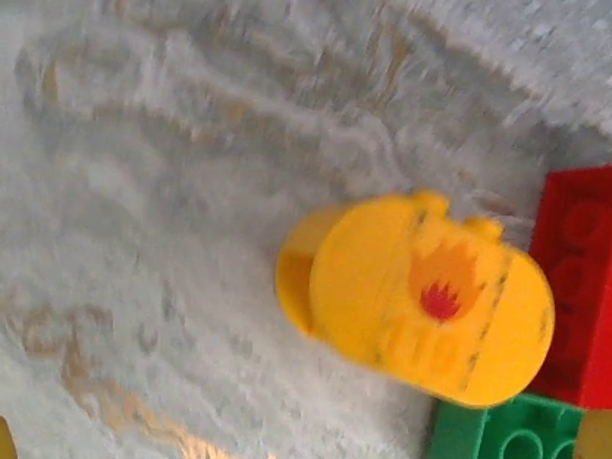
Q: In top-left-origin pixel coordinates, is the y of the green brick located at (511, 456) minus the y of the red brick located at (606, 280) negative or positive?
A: positive
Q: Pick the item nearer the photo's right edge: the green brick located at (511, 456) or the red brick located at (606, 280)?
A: the red brick
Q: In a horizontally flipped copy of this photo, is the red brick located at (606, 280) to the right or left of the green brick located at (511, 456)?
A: left
